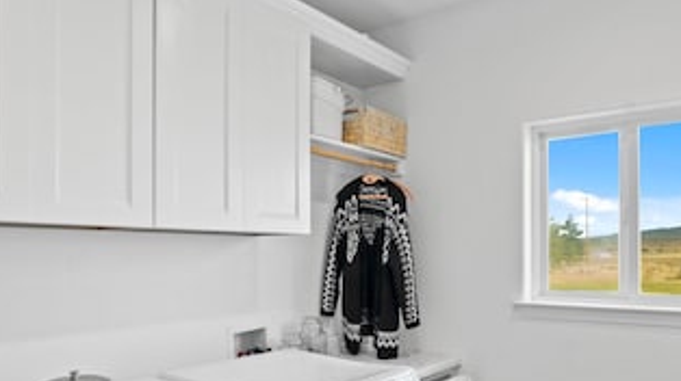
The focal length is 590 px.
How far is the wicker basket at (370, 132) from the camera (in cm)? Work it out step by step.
Edge pixels: (342, 121), (407, 137)
Actual span ≈ 33.2 cm
Apparent span = √((407 - 342)² + (137 - 121)²) = 67 px
Depth = focal length · actual span / apparent span = 590 · 33.2 / 67 = 292.4 cm
